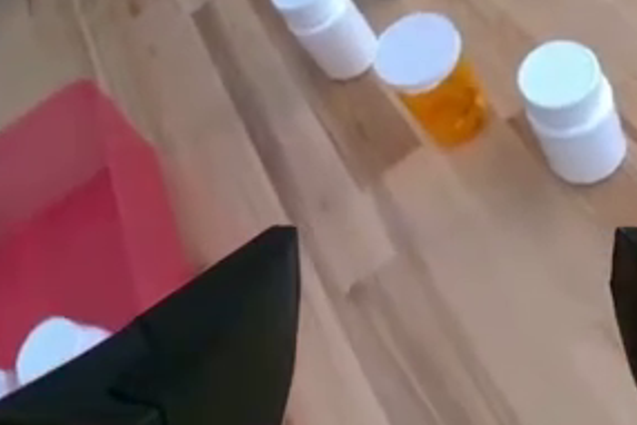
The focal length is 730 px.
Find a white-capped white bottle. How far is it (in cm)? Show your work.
Pixel: (566, 87)
Opposite edges: (531, 123), (614, 100)
Span in pixels = √((614 - 531)² + (123 - 100)²) = 86 px
True span ≈ 3.8 cm
Depth = focal length · true span / span in pixels = 730 · 3.8 / 86 = 32.3 cm
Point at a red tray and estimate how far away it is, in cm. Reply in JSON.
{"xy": [32, 239], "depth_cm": 49.1}
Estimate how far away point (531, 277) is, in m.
0.346
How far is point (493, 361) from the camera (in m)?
0.332
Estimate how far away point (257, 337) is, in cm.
8.1
